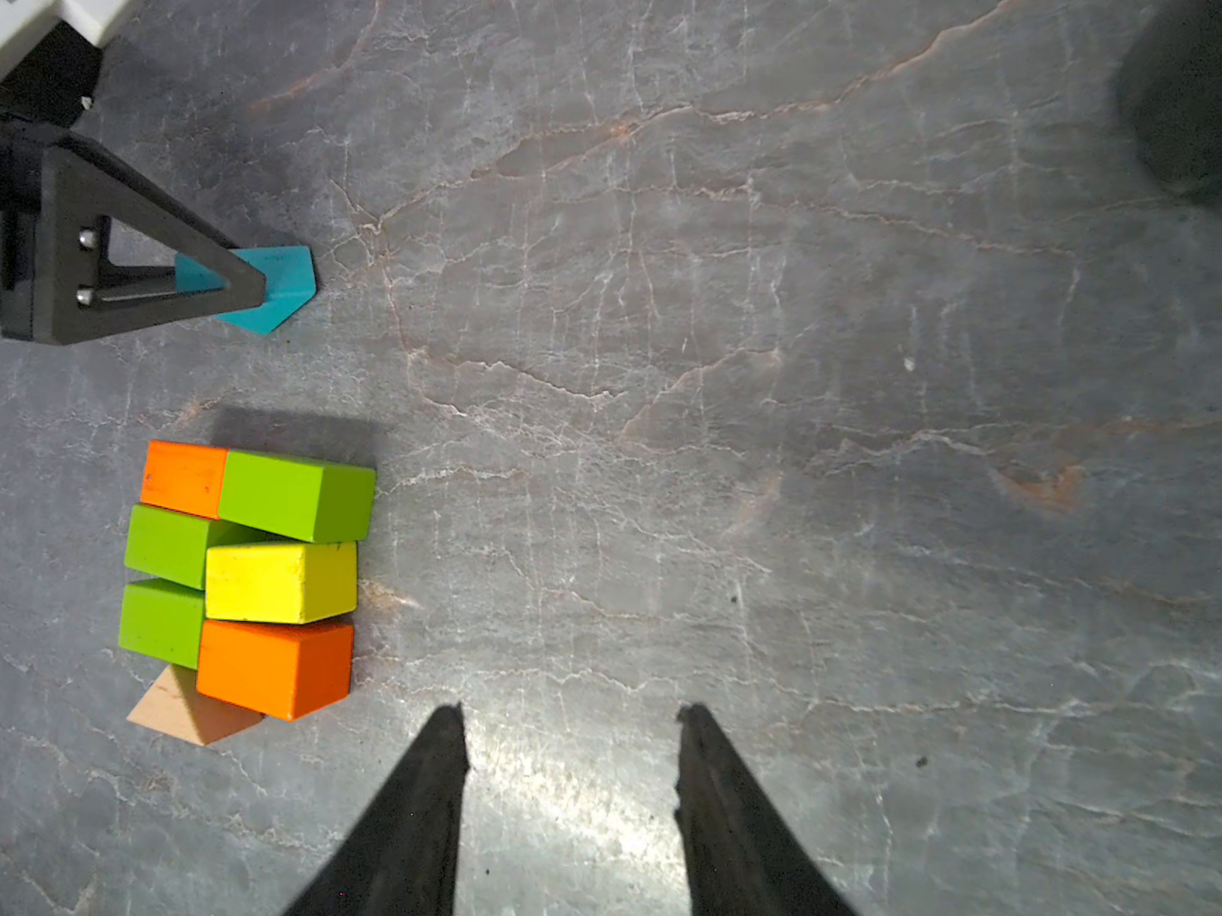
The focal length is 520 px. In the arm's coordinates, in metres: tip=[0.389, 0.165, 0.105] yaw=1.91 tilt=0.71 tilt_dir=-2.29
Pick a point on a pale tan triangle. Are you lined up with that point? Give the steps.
Pale tan triangle: at (180, 713)
Going straight down, the gripper lands at: (671, 638)
Gap right in the picture ≈ -0.212 m
Gap up in the picture ≈ -0.043 m
Picture right, in the arm's axes = (cos(yaw), sin(yaw)) = (cos(1.91), sin(1.91)) = (-0.333, 0.943)
Picture up, in the arm's axes = (-sin(yaw), cos(yaw)) = (-0.943, -0.333)
Move = gap right × picture right + gap up × picture up = -0.212 × (-0.333, 0.943) + (-0.043) × (-0.943, -0.333) = (0.111, -0.186) m
Goal = tip + move = (0.389, 0.165) + (0.111, -0.186) = (0.500, -0.021) m
Distance to move = √(0.111² + (-0.186)²) = 0.217 m
Lined up (within 0.02 m)? 0.217 ≥ 0.02, so no
